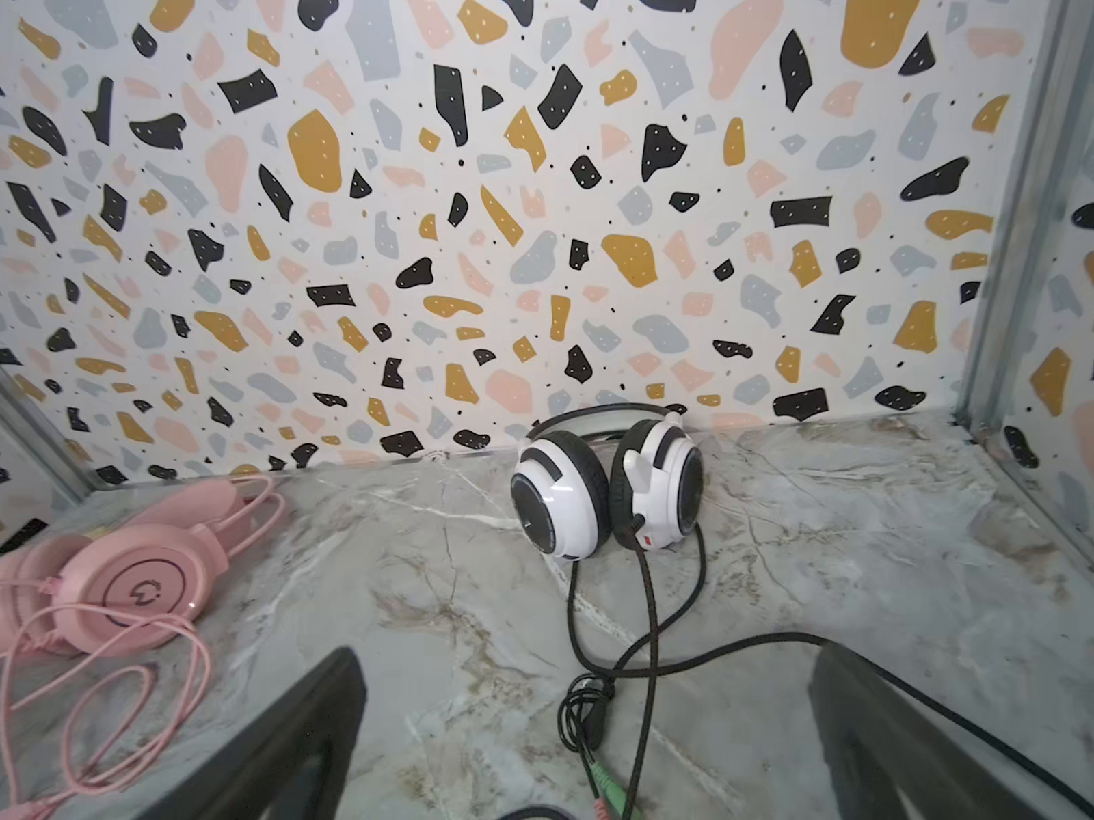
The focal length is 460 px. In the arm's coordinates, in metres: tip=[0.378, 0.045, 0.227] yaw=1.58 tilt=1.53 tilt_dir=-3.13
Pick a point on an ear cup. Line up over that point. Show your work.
Ear cup: at (569, 442)
Spot straight below the gripper: below the picture
Offset right in the picture: about -0.031 m
Offset up in the picture: about 0.249 m
Picture right, in the arm's axes = (cos(yaw), sin(yaw)) = (cos(1.58), sin(1.58)) = (-0.009, 1.000)
Picture up, in the arm's axes = (-sin(yaw), cos(yaw)) = (-1.000, -0.009)
Move = offset right * picture right + offset up * picture up = -0.031 * (-0.009, 1.000) + 0.249 * (-1.000, -0.009) = (-0.249, -0.033) m
New position = tip + move = (0.378, 0.045) + (-0.249, -0.033) = (0.129, 0.012) m
Distance to move = sqrt((-0.249)^2 + (-0.033)^2) = 0.251 m
Lined up to begin with (within 0.02 m)? 0.251 >= 0.02, so no
